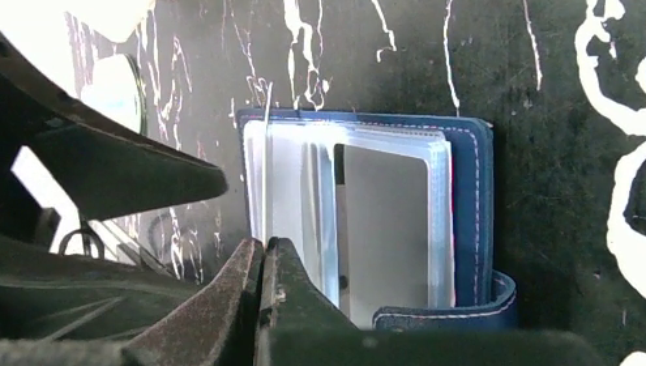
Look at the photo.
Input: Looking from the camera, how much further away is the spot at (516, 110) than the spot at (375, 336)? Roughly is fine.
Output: ~113 mm.
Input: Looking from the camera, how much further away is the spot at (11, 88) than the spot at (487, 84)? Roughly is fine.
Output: ~69 mm.
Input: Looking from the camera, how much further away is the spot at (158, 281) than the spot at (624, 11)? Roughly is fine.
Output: ~84 mm.
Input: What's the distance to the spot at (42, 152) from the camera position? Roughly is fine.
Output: ~243 mm.
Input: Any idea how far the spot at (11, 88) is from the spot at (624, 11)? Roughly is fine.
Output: ~215 mm.
